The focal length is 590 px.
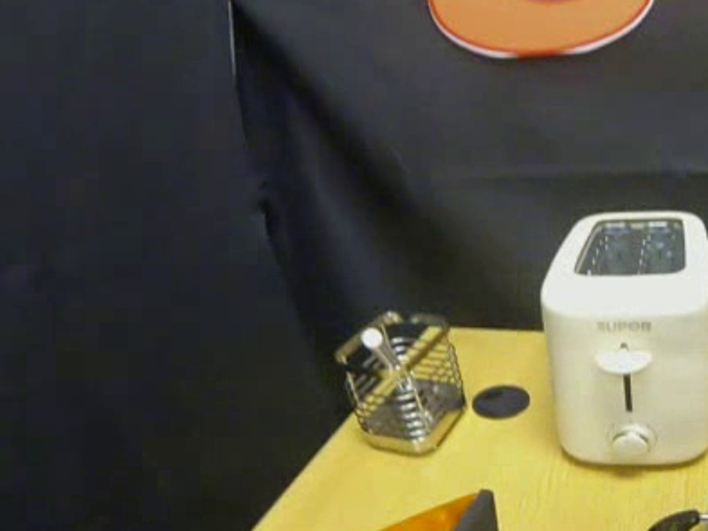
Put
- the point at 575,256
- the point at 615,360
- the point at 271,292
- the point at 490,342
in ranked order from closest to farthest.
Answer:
the point at 615,360, the point at 575,256, the point at 490,342, the point at 271,292

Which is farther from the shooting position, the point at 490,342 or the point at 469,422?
the point at 490,342

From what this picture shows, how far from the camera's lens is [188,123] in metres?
0.744

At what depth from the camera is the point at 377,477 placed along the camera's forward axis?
475 millimetres

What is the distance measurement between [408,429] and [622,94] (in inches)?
18.54

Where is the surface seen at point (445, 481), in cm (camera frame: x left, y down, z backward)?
(-6.0, 19.8, -44.3)

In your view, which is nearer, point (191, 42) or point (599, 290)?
point (599, 290)

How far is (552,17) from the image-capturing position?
58.8cm

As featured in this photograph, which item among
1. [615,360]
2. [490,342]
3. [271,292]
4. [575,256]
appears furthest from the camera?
[271,292]

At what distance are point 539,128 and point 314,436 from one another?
60.6cm

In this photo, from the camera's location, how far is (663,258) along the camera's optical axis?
1.314 feet

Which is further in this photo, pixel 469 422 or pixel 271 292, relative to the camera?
pixel 271 292

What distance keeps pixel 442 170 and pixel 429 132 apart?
0.186 ft

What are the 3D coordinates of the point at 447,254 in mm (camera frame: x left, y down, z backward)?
(-125, -16, -760)

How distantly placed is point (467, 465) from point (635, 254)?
24.7 centimetres

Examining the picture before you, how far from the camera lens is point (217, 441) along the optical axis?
0.777 m

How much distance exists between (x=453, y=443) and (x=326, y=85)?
0.530 m

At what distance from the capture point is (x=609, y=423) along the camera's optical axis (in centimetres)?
37.8

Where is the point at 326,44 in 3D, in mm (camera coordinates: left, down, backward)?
(63, -323, -734)

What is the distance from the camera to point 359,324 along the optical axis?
0.855 m

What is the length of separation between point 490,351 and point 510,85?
35.7cm

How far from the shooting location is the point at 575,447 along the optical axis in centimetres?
40.9

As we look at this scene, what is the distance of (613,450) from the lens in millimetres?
384
